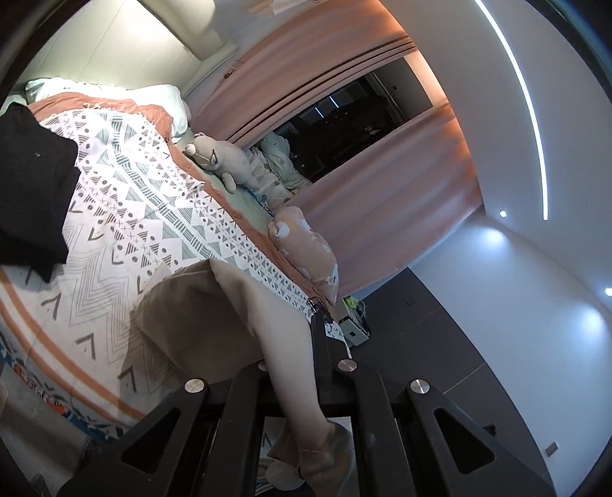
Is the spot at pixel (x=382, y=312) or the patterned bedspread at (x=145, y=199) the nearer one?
patterned bedspread at (x=145, y=199)
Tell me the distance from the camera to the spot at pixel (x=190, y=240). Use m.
0.63
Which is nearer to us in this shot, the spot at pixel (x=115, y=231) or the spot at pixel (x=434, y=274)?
spot at pixel (x=115, y=231)
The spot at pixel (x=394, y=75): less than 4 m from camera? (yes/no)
yes
